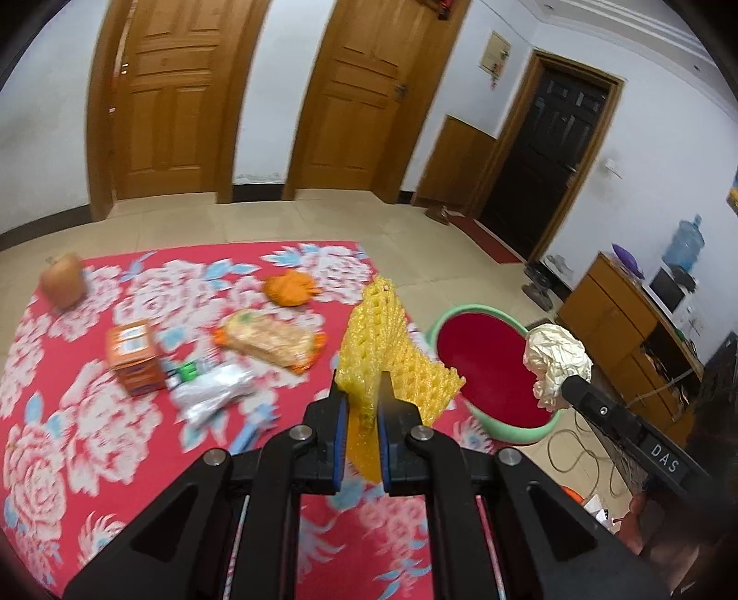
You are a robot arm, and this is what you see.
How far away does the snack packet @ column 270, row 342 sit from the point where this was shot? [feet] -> 0.8
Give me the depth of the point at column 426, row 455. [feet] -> 0.2
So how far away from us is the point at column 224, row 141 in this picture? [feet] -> 4.3
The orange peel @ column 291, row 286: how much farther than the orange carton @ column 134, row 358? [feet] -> 0.5
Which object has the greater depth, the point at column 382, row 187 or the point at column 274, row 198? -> point at column 382, row 187
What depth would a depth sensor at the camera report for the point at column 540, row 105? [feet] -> 6.0
